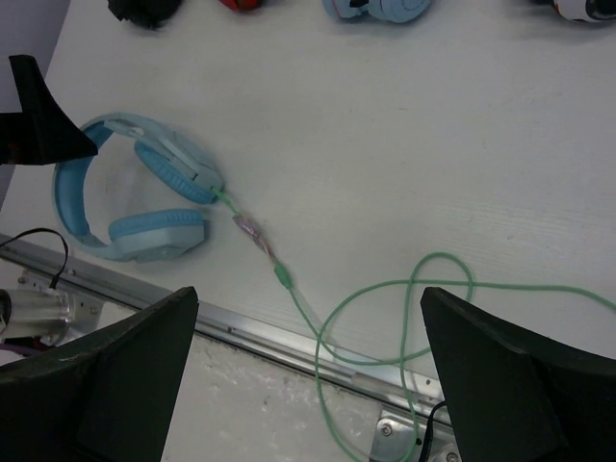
The z-distance from the camera to point (x=447, y=138) is 397 millimetres.
The z-distance from the camera to point (x=381, y=319) is 389 millimetres.
The z-distance from the camera to point (x=182, y=190) is 452 millimetres.
The z-distance from the camera to point (x=269, y=154) is 480 millimetres.
The z-distance from the camera to point (x=192, y=190) is 455 millimetres.
The z-distance from the camera to point (x=230, y=385) is 433 millimetres.
From where the picture was taken, point (x=349, y=368) is about 392 millimetres away.
